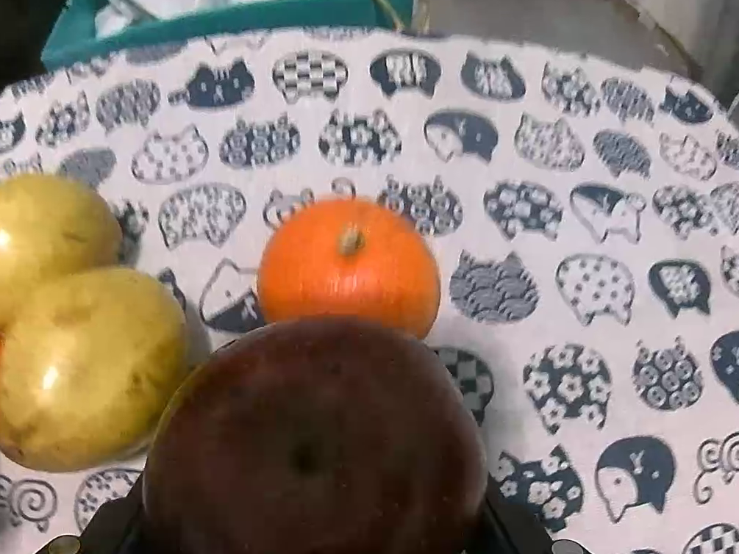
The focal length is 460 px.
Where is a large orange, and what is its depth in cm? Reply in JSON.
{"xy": [344, 258], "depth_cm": 13.8}
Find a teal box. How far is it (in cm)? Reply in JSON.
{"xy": [91, 45], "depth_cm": 30.1}
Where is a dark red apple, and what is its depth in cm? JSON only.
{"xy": [316, 477], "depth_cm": 7.3}
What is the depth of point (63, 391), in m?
0.115
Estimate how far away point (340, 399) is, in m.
0.078
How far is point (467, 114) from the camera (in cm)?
21.1
